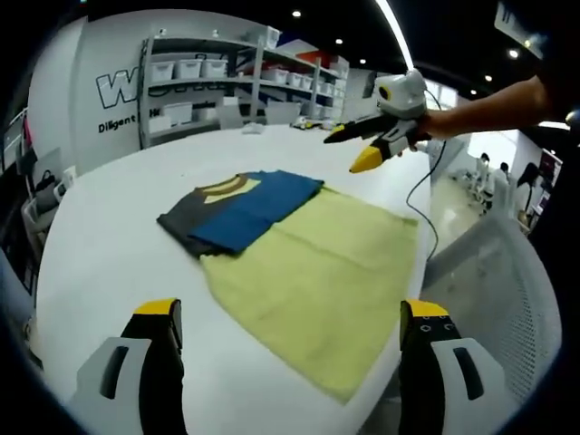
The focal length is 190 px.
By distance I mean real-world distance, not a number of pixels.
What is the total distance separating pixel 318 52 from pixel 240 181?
5.061 m

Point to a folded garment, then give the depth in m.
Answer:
(243, 208), 0.341 m

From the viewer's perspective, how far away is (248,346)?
0.152m

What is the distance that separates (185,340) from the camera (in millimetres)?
142

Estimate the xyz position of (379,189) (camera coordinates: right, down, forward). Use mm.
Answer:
(241, -77, 504)

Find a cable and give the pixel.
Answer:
(408, 198)

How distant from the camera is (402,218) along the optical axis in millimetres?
377

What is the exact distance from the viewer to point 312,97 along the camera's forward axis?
127.59 inches

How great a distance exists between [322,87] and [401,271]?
169.28 inches

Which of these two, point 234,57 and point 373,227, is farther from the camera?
point 234,57

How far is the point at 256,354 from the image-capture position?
146mm

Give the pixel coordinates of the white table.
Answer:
(109, 245)

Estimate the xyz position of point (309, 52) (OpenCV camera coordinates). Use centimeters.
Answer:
(36.9, -387.5, 327.7)

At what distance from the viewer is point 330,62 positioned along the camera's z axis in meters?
3.831

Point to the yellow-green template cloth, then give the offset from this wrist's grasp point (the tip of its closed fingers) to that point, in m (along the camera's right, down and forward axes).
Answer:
(317, 281), offset (0.032, 0.030, 0.106)

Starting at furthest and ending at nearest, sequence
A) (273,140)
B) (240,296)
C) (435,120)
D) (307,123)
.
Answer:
(307,123), (273,140), (435,120), (240,296)

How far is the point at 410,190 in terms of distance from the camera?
53.9cm

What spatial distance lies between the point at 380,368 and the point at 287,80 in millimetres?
3544

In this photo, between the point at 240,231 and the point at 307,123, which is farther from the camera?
the point at 307,123

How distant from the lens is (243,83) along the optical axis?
2.433 meters

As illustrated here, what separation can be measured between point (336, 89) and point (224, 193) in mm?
4782
